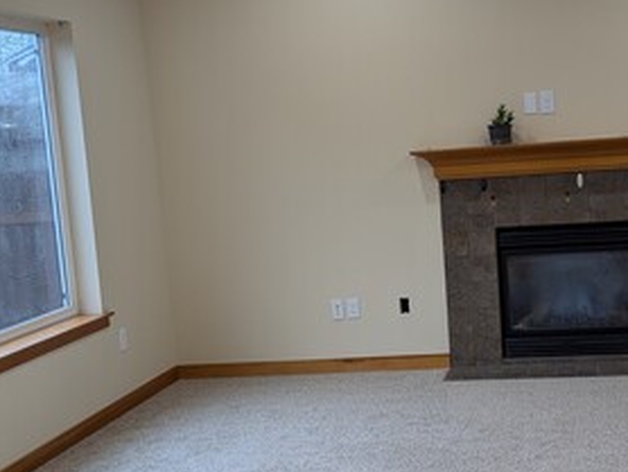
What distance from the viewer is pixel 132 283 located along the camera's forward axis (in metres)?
5.37

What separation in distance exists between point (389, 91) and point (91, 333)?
1.95 metres

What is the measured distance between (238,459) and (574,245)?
2.13m

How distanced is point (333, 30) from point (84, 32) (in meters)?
1.26

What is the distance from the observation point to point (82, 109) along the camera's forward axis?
16.4 feet

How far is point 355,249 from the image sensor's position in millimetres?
5512

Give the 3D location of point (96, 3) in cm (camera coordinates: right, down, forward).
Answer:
(-106, -115, 520)

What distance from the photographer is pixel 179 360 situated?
5.85m

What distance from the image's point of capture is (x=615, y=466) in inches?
145

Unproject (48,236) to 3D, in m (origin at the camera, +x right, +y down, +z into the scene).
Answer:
(-1.22, 0.00, 4.93)

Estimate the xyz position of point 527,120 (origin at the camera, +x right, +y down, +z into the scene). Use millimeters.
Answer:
(1130, -612, 5208)

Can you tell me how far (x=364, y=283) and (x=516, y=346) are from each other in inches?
35.4

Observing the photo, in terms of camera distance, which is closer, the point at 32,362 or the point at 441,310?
the point at 32,362

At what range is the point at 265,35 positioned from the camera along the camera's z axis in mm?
5526

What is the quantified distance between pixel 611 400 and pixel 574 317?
78 centimetres

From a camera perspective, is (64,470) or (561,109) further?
(561,109)

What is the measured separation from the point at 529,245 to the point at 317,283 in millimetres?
1191

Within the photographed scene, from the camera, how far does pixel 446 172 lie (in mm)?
5282

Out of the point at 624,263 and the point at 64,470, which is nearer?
the point at 64,470

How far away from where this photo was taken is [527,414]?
14.7 feet

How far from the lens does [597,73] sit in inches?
200
